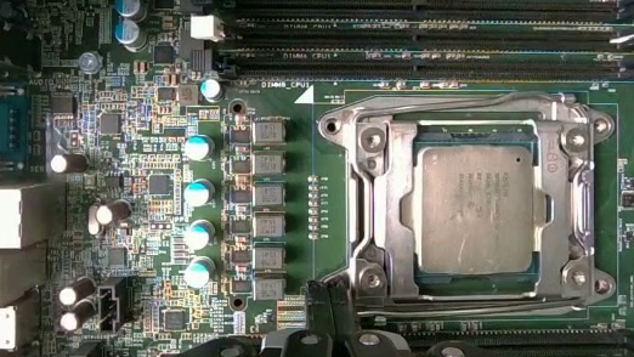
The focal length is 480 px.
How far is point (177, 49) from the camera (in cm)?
16.6
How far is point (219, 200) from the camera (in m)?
0.17
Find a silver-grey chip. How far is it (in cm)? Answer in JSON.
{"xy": [266, 225], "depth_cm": 16.0}
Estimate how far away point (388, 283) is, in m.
0.16
